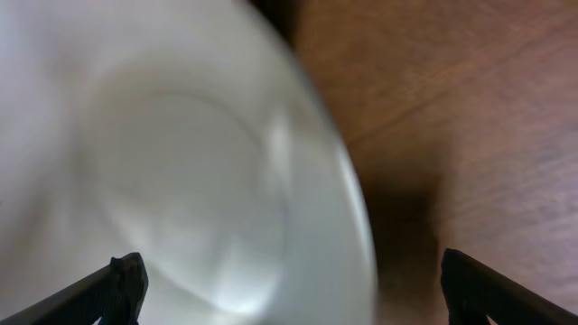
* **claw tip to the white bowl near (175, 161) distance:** 8.3 centimeters.
